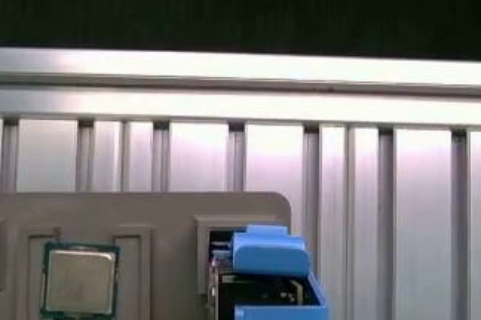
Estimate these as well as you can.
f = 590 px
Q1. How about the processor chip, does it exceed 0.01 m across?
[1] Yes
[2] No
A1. 1

